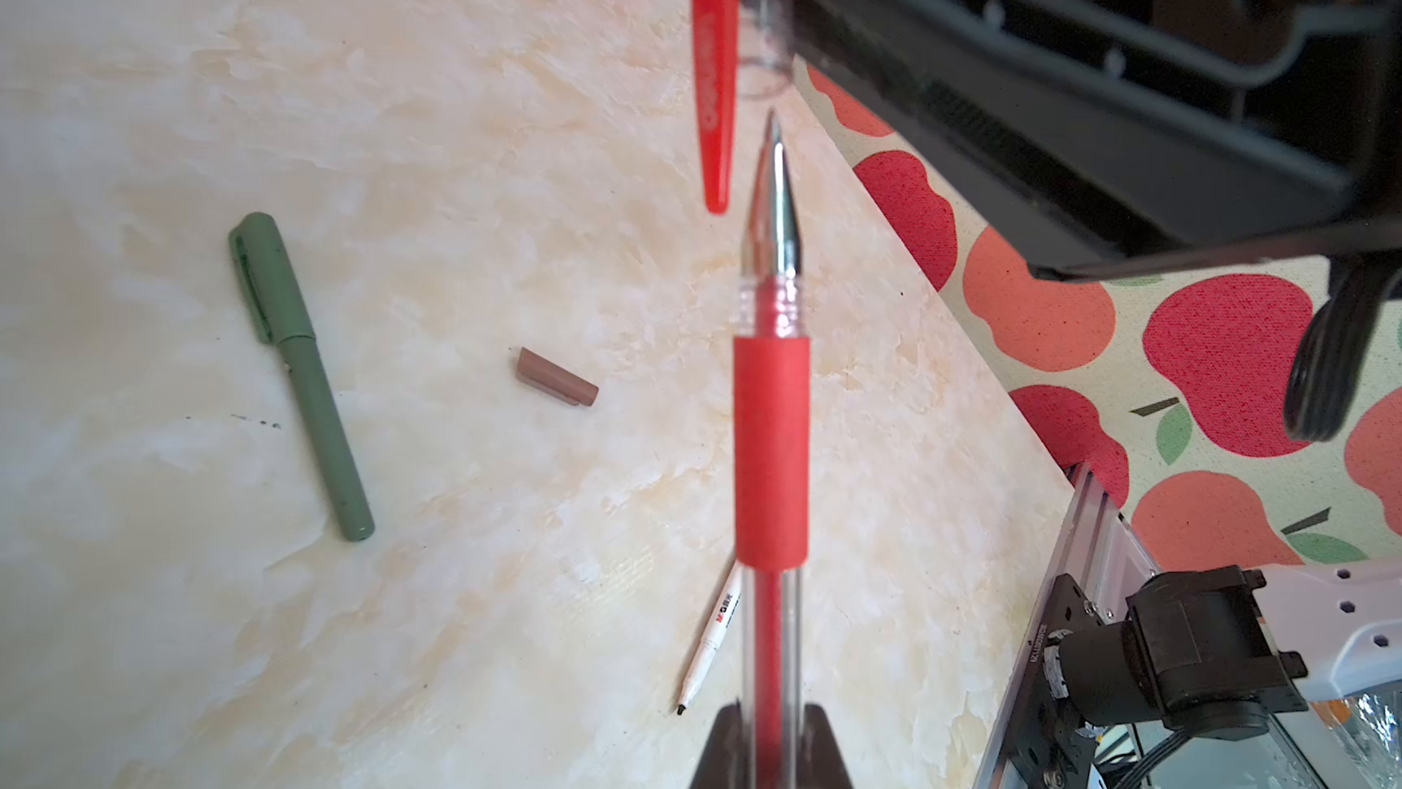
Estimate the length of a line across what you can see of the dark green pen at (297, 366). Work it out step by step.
Real size: about 13.7 cm
Opposite edges: (246, 216), (357, 540)
Size in pixels = sqrt((357 - 246)^2 + (540 - 216)^2) = 342 px
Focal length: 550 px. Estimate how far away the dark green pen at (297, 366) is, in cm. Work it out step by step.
Distance = focal length * real size / size in pixels = 550 * 13.7 / 342 = 22.0 cm
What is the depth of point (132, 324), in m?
0.197
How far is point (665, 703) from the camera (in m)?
0.249
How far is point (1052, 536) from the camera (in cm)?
54.3
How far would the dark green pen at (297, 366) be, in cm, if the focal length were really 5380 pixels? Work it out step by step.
Distance = focal length * real size / size in pixels = 5380 * 13.7 / 342 = 215.5 cm
